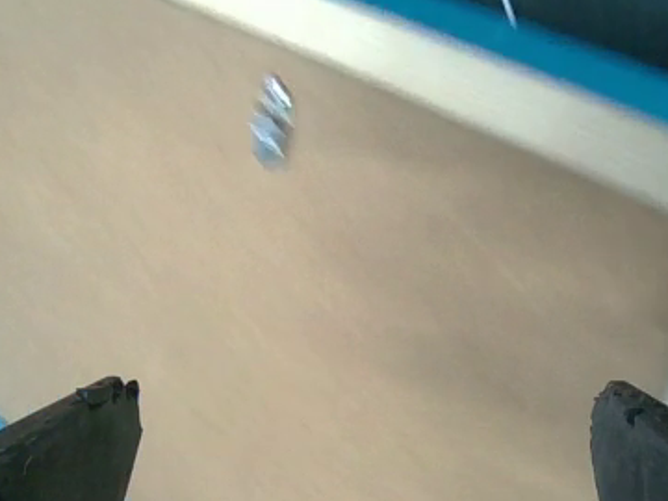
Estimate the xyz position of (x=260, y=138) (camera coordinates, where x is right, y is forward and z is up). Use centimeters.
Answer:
(-1.8, 21.4, 2.9)

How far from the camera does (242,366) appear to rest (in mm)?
278

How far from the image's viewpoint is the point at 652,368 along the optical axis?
0.165m

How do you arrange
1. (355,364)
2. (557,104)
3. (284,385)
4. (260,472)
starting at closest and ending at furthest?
1. (557,104)
2. (355,364)
3. (284,385)
4. (260,472)

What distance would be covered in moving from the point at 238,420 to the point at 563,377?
0.493ft

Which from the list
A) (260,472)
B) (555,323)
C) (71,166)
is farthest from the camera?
(260,472)

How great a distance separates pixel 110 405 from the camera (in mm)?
136

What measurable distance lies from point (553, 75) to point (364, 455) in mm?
147

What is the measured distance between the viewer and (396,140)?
0.599 ft

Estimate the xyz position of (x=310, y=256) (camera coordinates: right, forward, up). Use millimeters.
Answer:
(-6, 225, -2)

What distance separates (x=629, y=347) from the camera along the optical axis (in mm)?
167

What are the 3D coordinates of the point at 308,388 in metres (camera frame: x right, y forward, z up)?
(-0.008, 0.259, -0.045)

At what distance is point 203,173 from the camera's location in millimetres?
238

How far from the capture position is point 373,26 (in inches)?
6.81

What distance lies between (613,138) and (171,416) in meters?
0.242

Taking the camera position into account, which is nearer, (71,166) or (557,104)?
(557,104)

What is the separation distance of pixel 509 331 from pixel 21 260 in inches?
9.64

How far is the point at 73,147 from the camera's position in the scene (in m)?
0.281

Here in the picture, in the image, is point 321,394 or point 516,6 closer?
point 516,6

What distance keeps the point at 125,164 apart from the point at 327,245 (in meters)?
0.084

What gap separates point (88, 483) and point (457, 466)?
0.128 m

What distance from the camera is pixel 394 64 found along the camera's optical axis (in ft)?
0.569

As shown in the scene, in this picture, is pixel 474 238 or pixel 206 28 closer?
pixel 474 238
